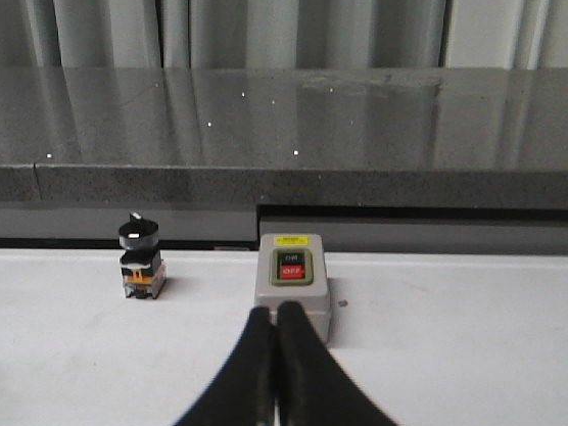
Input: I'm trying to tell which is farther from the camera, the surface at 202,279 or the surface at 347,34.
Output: surface at 347,34
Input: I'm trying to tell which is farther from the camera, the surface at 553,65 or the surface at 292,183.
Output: surface at 553,65
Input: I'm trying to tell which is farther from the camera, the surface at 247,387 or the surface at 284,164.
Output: surface at 284,164
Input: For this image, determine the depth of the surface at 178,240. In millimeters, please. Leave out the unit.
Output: 543
